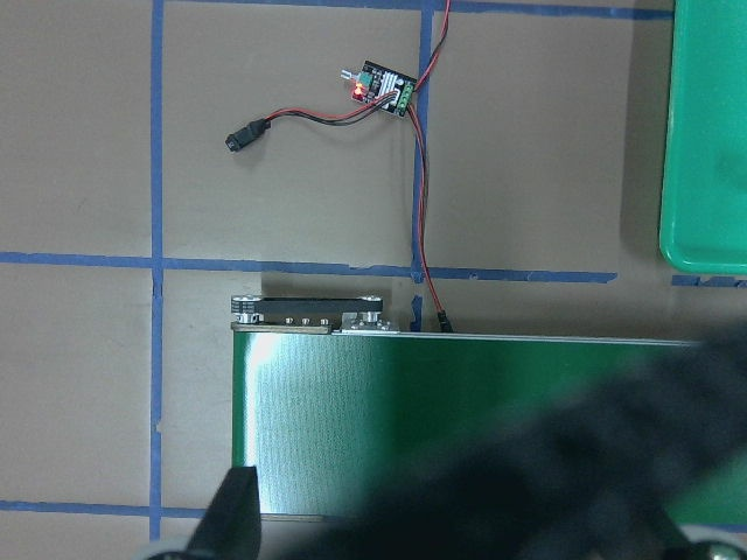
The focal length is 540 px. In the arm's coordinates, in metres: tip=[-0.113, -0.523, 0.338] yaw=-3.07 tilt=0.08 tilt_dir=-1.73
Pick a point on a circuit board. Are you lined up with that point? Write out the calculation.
Circuit board: at (377, 81)
Going straight down, the gripper lands at: (389, 341)
Error right in the image ≈ -0.004 m
Error up in the image ≈ 0.224 m
Image right, in the arm's axes = (cos(yaw), sin(yaw)) = (cos(-3.07), sin(-3.07)) = (-0.997, -0.072)
Image up, in the arm's axes = (-sin(yaw), cos(yaw)) = (0.072, -0.997)
Move = error right × image right + error up × image up = -0.004 × (-0.997, -0.072) + 0.224 × (0.072, -0.997) = (0.020, -0.223) m
Goal = tip + move = (-0.113, -0.523) + (0.020, -0.223) = (-0.093, -0.746) m
Distance to move = √(0.020² + (-0.223)²) = 0.224 m
Lined up (within 0.02 m)? 0.224 ≥ 0.02, so no
